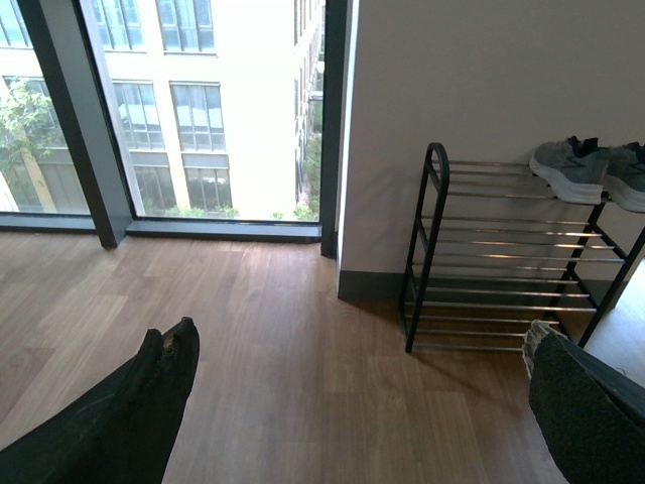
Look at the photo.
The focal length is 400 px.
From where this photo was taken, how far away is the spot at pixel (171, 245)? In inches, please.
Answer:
56.1 in
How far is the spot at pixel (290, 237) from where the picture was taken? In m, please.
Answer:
1.447 m
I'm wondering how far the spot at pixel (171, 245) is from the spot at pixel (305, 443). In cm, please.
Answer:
89.4 cm
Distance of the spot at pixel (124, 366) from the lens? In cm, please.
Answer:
7.8 cm
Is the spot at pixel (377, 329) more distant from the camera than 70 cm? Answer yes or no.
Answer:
Yes
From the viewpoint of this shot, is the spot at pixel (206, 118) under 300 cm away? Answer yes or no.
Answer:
Yes
